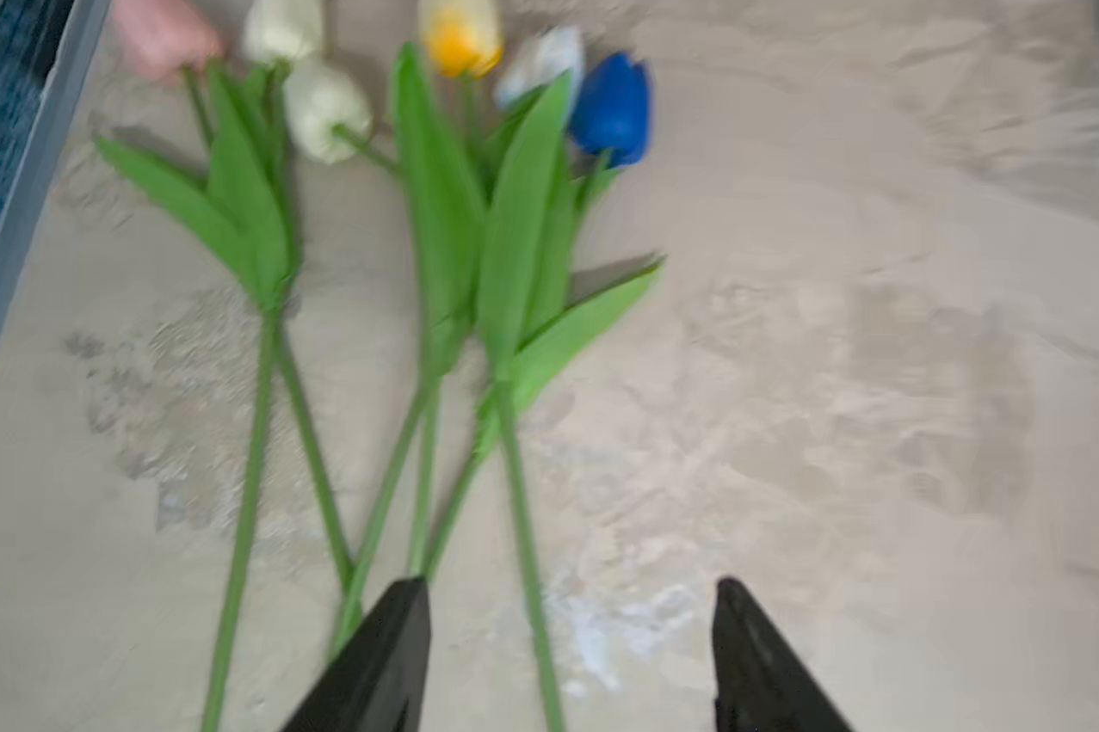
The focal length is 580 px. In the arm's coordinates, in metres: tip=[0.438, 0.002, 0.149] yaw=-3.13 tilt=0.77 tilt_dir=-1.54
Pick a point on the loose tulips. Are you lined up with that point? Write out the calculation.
Loose tulips: pixel (450, 212)
Spot straight below the gripper: (564, 536)
Error right in the picture ≈ -0.042 m
Error up in the picture ≈ 0.110 m
Picture right, in the arm's axes = (cos(yaw), sin(yaw)) = (cos(-3.13), sin(-3.13)) = (-1.000, -0.012)
Picture up, in the arm's axes = (-sin(yaw), cos(yaw)) = (0.012, -1.000)
Move = error right · picture right + error up · picture up = -0.042 · (-1.000, -0.012) + 0.110 · (0.012, -1.000) = (0.043, -0.109) m
New position = tip + move = (0.438, 0.002) + (0.043, -0.109) = (0.481, -0.107) m
Length of the move = √(0.043² + (-0.109)²) = 0.117 m
Lined up (within 0.02 m)? 0.117 ≥ 0.02, so no
